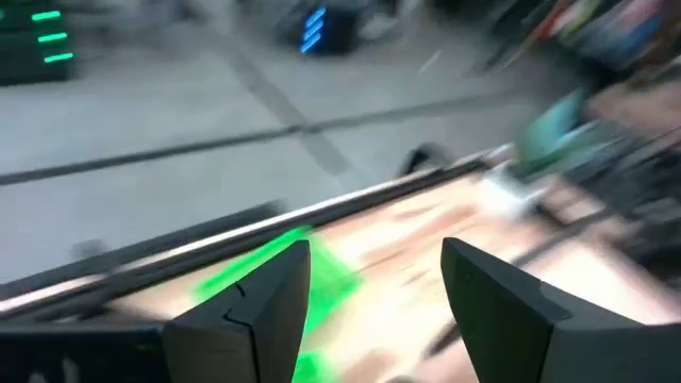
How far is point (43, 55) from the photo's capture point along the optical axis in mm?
2305

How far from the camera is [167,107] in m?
2.404

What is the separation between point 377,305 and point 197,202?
1569 mm

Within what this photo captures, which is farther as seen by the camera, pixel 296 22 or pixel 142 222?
pixel 296 22

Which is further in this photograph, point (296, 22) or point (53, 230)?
point (296, 22)

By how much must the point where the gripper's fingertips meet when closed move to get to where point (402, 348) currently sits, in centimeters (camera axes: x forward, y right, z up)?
(31.9, 6.4, -17.3)

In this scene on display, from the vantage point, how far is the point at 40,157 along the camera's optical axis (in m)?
1.790

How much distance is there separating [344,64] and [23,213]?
2.879 metres

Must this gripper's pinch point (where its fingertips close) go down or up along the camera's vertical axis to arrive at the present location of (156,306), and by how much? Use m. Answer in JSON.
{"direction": "down", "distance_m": 0.110}

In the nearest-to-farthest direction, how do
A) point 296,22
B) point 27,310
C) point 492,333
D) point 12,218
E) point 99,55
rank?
point 492,333, point 27,310, point 12,218, point 99,55, point 296,22

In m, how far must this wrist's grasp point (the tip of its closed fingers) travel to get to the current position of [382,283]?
0.403

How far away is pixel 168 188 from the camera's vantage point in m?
1.829

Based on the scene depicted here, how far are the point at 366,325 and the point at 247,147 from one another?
6.558 ft

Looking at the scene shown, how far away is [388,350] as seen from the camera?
0.421 m

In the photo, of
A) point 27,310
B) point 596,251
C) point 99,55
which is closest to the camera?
point 27,310

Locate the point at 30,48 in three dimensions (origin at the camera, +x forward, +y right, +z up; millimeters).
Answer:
(2241, -2056, 962)

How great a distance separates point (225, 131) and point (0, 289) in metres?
2.114

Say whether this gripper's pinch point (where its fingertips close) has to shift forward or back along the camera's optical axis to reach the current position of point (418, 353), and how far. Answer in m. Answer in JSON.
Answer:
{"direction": "forward", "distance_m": 0.318}

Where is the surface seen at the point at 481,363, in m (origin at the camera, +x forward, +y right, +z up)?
(0.082, 0.033, -0.040)

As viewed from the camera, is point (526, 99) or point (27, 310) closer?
point (27, 310)

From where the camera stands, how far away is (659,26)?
308.3 centimetres

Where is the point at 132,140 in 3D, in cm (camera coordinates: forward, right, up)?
(207.2, -128.0, 32.7)

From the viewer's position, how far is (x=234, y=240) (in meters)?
0.478

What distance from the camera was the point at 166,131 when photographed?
2209mm

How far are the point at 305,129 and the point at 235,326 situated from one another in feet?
8.478

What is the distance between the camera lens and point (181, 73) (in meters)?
2.805

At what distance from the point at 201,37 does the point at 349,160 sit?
86.53 inches
